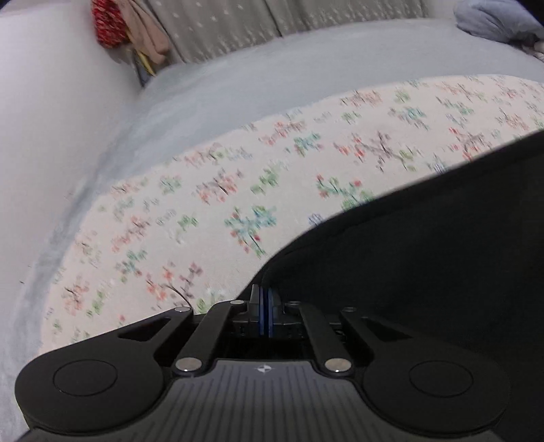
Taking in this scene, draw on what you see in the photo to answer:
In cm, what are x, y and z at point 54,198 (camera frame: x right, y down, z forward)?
(-99.2, -18.1, 88.4)

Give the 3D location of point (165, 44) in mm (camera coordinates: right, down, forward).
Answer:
(-709, -1380, 1324)

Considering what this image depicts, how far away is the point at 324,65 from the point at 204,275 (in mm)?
440

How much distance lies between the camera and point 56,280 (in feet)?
0.87

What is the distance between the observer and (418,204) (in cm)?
14.7

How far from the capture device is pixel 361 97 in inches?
10.44

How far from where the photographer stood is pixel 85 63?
1024mm

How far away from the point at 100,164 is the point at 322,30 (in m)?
0.90

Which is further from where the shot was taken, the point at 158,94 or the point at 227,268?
the point at 158,94

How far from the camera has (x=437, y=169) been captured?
0.17 meters

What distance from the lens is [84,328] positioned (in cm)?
19.9

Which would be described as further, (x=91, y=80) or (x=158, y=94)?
(x=91, y=80)

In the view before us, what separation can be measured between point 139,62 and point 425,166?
2032mm

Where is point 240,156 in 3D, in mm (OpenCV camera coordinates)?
(-26, -87, 267)

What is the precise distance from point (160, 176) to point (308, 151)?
0.20 metres

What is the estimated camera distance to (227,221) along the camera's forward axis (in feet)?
0.69

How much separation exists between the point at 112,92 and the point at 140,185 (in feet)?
5.09

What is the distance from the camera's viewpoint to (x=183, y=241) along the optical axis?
0.22 metres

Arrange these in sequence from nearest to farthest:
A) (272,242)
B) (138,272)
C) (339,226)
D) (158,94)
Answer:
(339,226) < (272,242) < (138,272) < (158,94)

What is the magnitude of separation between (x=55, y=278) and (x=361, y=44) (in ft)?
2.54

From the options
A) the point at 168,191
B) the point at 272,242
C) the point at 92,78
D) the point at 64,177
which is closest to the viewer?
the point at 272,242

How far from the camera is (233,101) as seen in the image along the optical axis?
1.327 feet

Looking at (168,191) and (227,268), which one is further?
(168,191)
